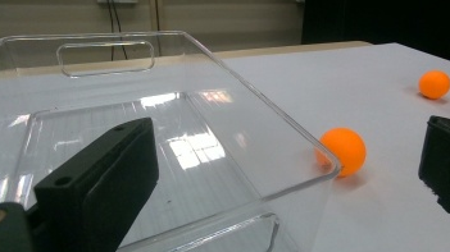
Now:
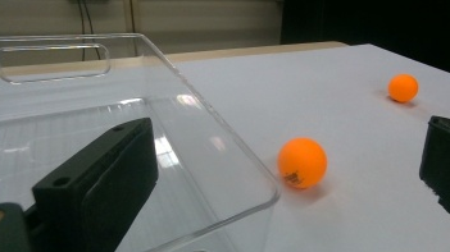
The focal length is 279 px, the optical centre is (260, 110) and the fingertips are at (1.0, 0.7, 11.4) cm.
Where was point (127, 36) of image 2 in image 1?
[170, 33]
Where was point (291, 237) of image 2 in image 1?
[334, 220]
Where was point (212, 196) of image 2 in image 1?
[258, 179]
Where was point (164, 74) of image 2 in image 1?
[206, 70]
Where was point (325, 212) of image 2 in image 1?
[364, 199]
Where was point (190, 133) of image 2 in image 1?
[235, 123]
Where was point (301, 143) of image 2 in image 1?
[341, 133]
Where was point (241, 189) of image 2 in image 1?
[293, 169]
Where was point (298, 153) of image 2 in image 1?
[338, 142]
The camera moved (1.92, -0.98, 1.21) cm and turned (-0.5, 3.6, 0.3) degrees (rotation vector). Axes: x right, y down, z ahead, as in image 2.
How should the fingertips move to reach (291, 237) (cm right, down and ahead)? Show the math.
In image 1: (334, 220)
Lens distortion: small
Corrected for the turn = (334, 220) rotated by (0.5, -3.6, -0.3) degrees = (316, 215)
Disparity in x = 316 − 291 = 25 px
Pixels from centre = 316 − 260 = 56 px
Depth = (focal length × move right − pixels from centre × move ahead) ÷ disparity = (279 × 1.92 − 56 × 1.21) ÷ 25 = (535.68 − 67.76) ÷ 25 = 467.92 ÷ 25 = 18.7 cm
Right of the camera = (x − centre x) × depth ÷ focal length = (291 − 260) × 18.7 ÷ 279 = 2.1 cm
Down from the camera = (y − centre y) × depth ÷ focal length = (237 − 110) × 18.7 ÷ 279 = 8.5 cm
From the fingertips = (right, down, depth) − fingertips = (2.1, 8.5, 18.7) − (1.0, 0.7, 11.4) = (1.1, 7.8, 7.3) cm
If I closed now, would that point be between the fingertips? no
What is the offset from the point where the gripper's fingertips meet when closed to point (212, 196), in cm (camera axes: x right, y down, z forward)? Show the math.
In image 1: (258, 179)
Lens distortion: small
Corrected for the turn = (258, 179) rotated by (0.5, -3.6, -0.3) degrees = (241, 177)
Disparity in x = 241 − 212 = 29 px
Pixels from centre = 241 − 260 = -19 px
Depth = (focal length × move right − pixels from centre × move ahead) ÷ disparity = (279 × 1.92 − (-19) × 1.21) ÷ 29 = (535.68 − (-22.99)) ÷ 29 = 558.67 ÷ 29 = 19.3 cm
Right of the camera = (x − centre x) × depth ÷ focal length = (212 − 260) × 19.3 ÷ 279 = -3.3 cm
Down from the camera = (y − centre y) × depth ÷ focal length = (196 − 110) × 19.3 ÷ 279 = 5.9 cm
From the fingertips = (right, down, depth) − fingertips = (-3.3, 5.9, 19.3) − (1.0, 0.7, 11.4) = (-4.3, 5.2, 7.9) cm
If I closed now, would that point be between the fingertips? no
